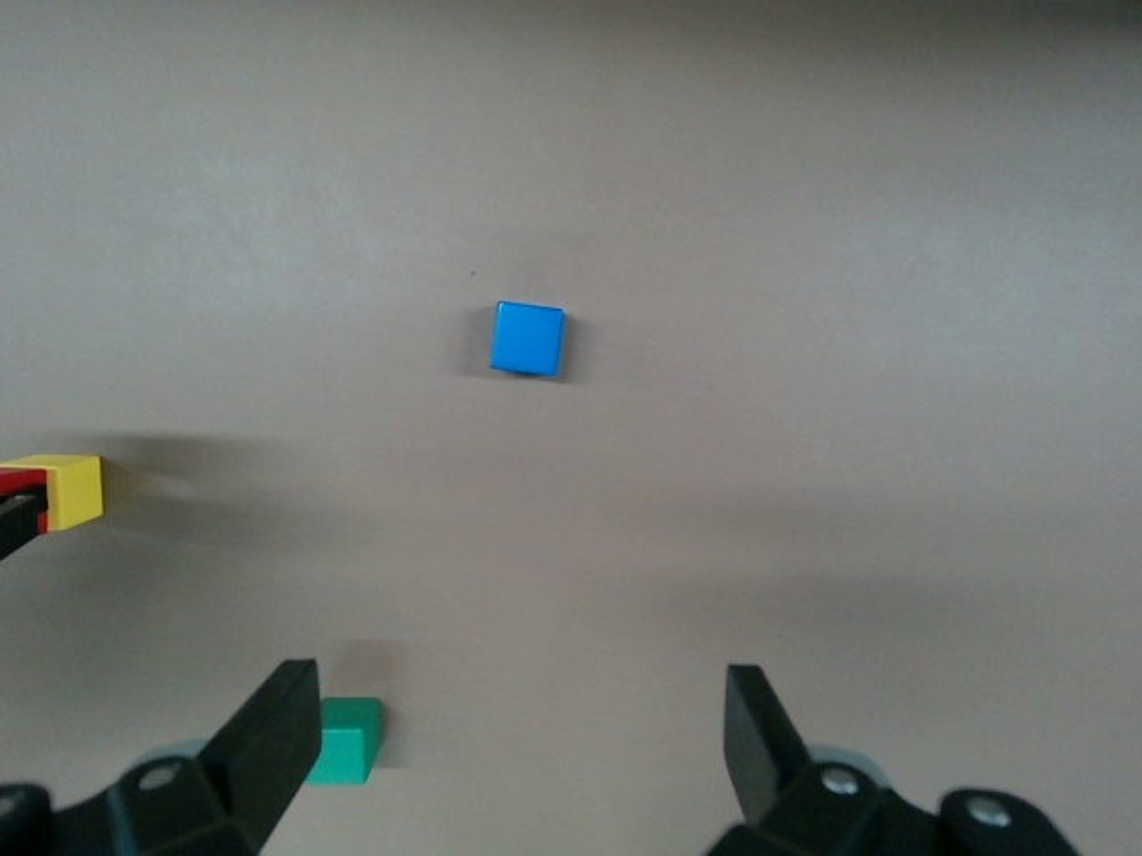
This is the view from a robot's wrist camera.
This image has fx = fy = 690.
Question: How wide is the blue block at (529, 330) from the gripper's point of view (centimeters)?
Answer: 5.0 centimeters

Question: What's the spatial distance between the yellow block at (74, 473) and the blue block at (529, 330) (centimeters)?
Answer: 36.4 centimeters

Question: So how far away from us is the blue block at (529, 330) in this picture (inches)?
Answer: 20.0 inches

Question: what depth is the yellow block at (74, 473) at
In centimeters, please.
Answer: 52.0 centimeters

